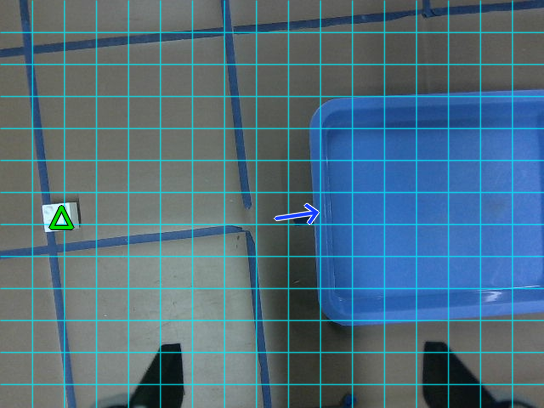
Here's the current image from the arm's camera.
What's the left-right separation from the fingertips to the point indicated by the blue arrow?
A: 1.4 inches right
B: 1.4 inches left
A
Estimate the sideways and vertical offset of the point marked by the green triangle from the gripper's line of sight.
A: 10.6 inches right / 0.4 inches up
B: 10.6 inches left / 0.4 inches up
B
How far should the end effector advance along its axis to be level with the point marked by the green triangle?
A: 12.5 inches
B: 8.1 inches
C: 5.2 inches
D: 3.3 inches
A
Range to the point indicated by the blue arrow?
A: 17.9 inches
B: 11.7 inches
A
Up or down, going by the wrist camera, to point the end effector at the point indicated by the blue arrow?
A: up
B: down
A
